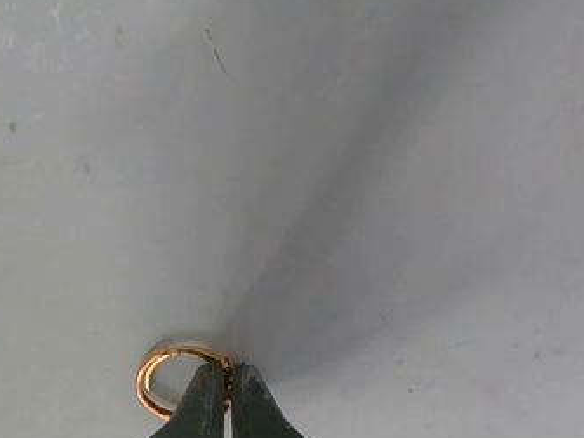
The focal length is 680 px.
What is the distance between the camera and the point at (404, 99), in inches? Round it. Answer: The point at (404, 99) sits about 5 inches away.
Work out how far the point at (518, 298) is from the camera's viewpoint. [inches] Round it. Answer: 6 inches.
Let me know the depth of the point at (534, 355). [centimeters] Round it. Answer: Approximately 15 centimeters.
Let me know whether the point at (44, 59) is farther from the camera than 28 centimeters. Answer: no
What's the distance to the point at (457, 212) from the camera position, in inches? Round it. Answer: 5 inches from the camera.
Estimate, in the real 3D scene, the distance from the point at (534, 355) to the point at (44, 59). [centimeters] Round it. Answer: approx 12 centimeters
